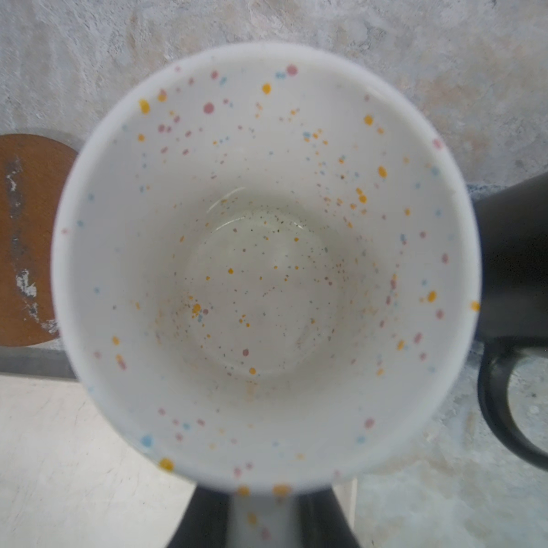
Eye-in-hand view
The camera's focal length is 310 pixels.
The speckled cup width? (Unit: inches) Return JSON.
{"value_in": 3.5}

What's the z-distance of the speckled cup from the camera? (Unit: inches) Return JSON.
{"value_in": 5.9}

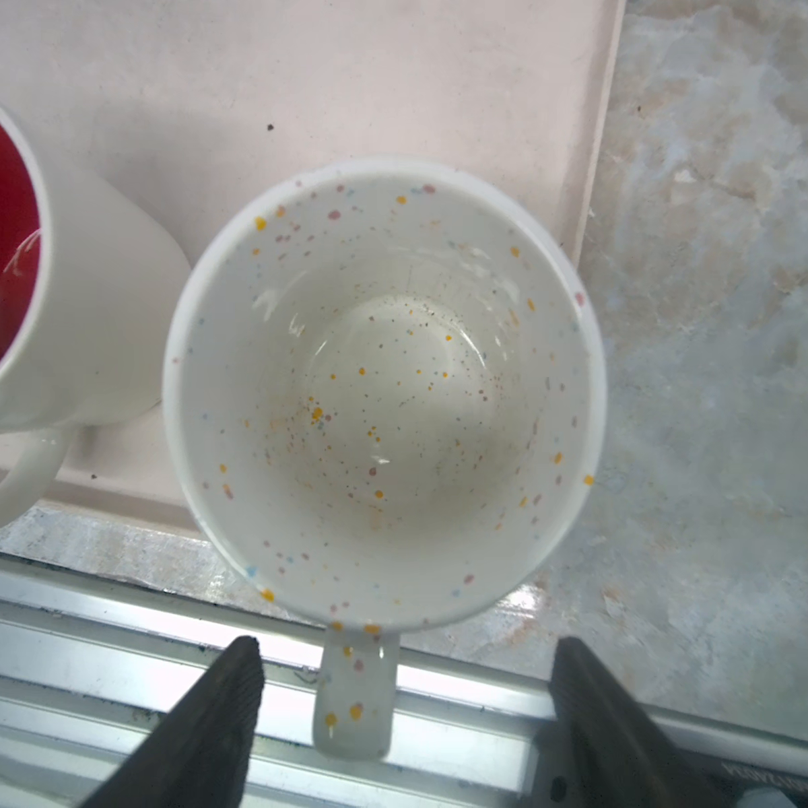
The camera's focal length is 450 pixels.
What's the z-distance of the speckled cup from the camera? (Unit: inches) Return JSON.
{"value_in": 7.2}

